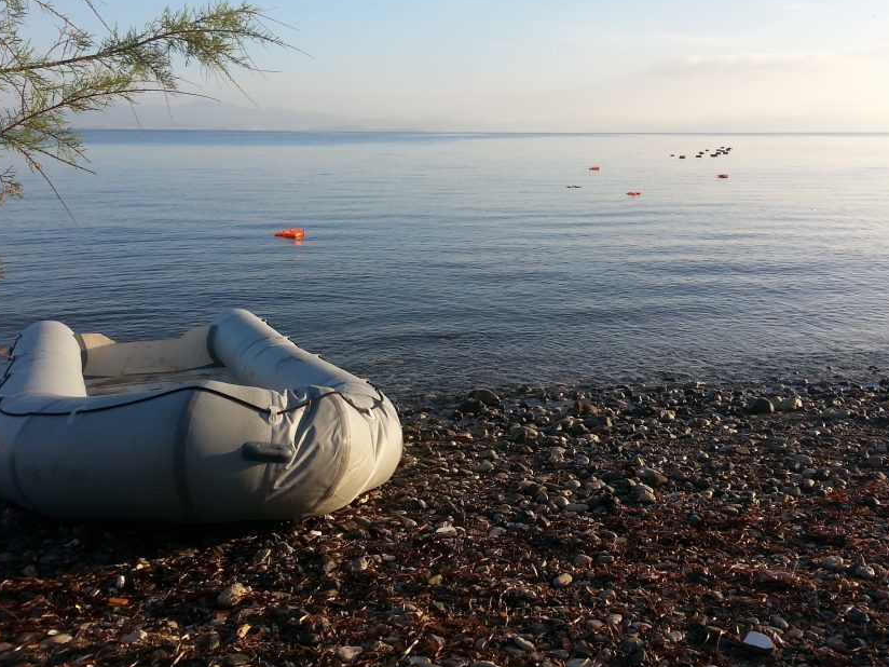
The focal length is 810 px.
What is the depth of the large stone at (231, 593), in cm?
539.8
